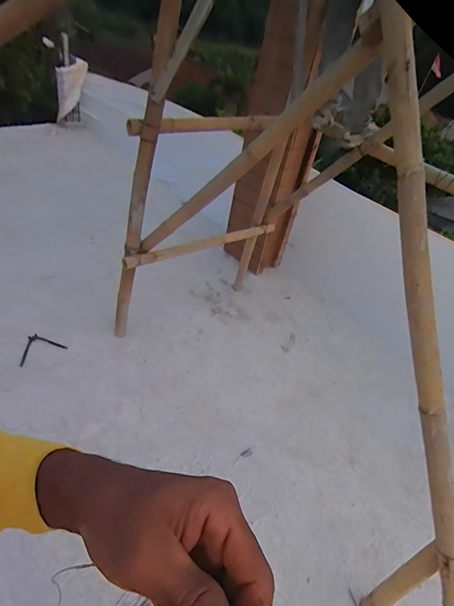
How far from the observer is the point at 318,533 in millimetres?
1459

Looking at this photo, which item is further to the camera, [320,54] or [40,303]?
[40,303]

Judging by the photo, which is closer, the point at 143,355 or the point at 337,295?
the point at 143,355

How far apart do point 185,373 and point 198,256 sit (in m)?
0.914

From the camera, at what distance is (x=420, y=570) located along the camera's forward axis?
1.065m

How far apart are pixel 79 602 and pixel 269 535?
0.684 metres

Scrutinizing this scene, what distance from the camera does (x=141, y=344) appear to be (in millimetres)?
2052

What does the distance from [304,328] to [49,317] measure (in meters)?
1.517

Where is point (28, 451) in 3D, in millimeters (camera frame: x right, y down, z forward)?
(-147, 109, 269)

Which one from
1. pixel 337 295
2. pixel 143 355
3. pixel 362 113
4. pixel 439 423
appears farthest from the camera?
pixel 337 295

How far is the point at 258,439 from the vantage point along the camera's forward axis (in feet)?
5.566

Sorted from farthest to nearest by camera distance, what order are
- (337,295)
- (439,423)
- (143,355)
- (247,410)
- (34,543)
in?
(337,295) → (143,355) → (247,410) → (34,543) → (439,423)

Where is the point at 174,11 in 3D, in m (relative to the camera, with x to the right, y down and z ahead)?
(-0.167, -0.932, 1.170)

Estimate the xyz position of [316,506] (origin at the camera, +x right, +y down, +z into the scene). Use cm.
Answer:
(37.3, 85.0, 152.7)

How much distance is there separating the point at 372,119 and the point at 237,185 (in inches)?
42.11

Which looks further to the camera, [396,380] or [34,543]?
[396,380]

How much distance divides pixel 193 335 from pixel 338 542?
120.4 cm

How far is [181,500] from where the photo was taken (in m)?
0.209

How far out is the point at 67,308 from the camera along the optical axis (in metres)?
2.153

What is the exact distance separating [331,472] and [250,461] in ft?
1.253

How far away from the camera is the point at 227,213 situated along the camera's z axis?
264.7cm

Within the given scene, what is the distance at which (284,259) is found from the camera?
266.8cm

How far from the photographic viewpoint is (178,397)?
1.861 meters
